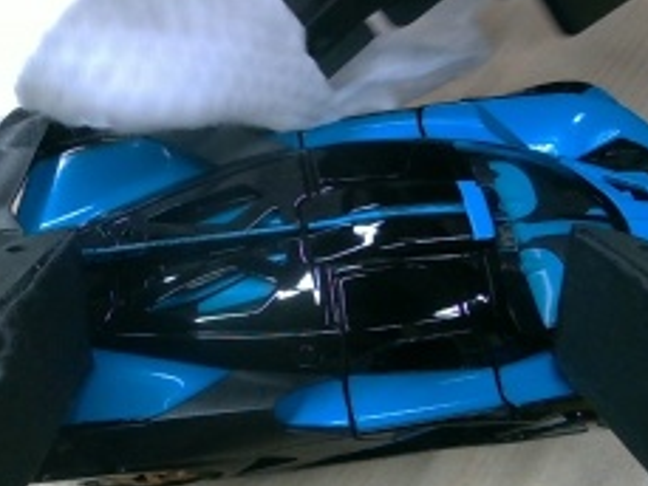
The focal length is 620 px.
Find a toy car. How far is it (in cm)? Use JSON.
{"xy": [326, 261], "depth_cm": 10.0}
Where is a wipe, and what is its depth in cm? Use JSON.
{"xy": [168, 52], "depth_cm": 10.5}
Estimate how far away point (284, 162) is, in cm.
11.4
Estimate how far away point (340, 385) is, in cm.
9.8
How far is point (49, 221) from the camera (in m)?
0.11
